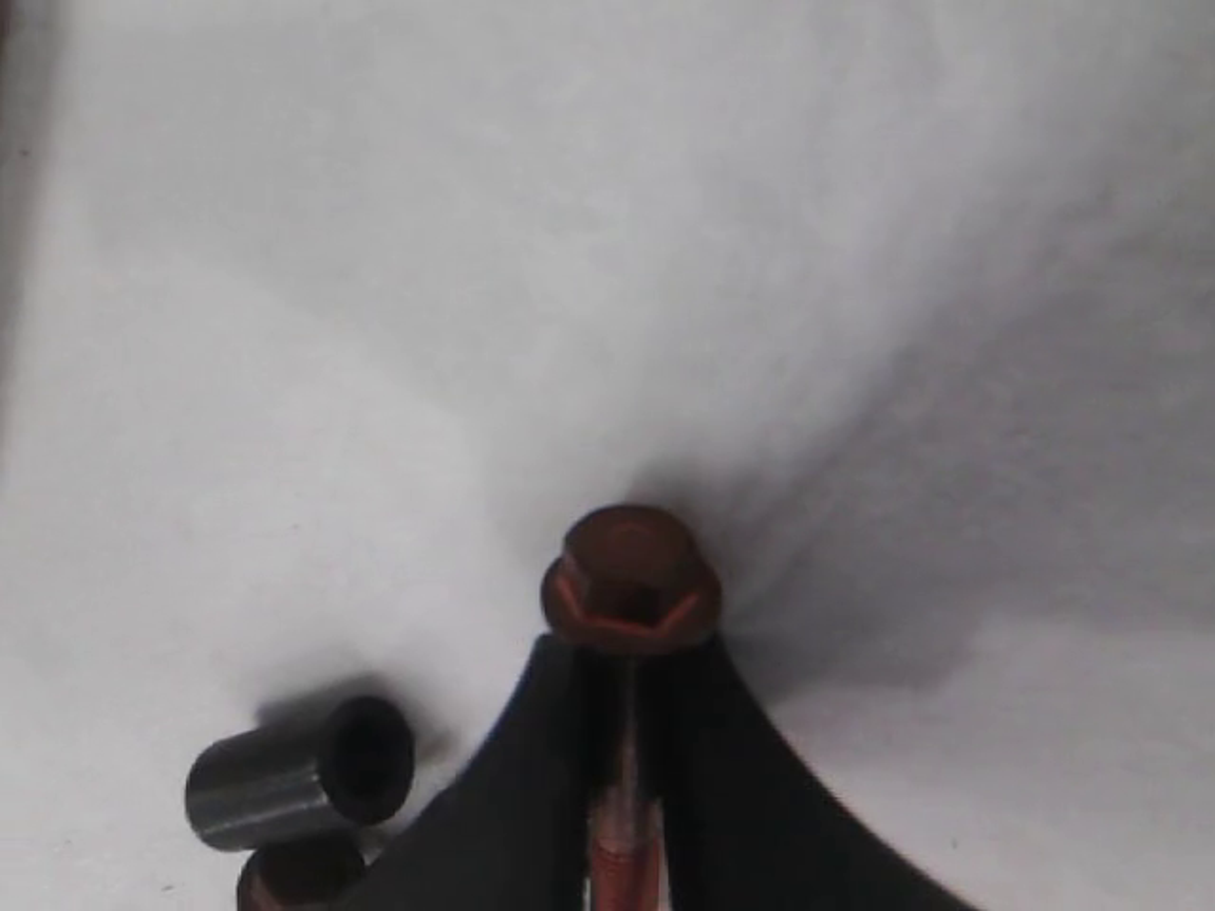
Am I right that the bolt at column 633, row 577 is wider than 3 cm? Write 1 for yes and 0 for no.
0

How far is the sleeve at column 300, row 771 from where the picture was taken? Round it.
It's 5 in away.

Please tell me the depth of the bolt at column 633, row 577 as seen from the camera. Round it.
The bolt at column 633, row 577 sits about 4 in away.

